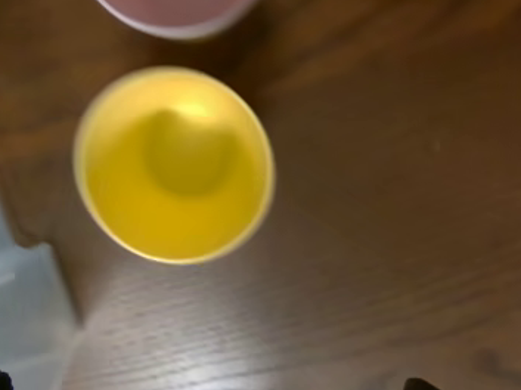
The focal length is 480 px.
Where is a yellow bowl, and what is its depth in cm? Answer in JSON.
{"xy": [176, 173], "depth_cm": 26.3}
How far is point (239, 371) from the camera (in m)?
0.30
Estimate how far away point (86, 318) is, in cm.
29.5
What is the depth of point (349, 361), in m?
0.29
